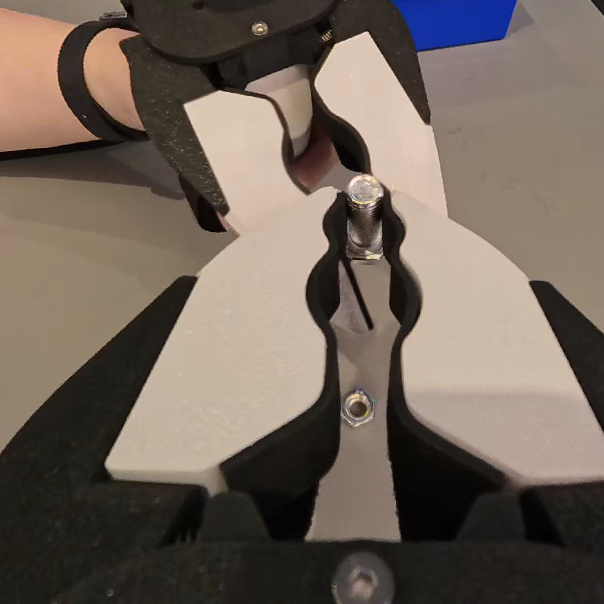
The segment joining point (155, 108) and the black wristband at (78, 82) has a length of 6.1 inches.
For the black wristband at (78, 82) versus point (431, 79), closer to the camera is the black wristband at (78, 82).
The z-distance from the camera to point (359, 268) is 11.8 inches.
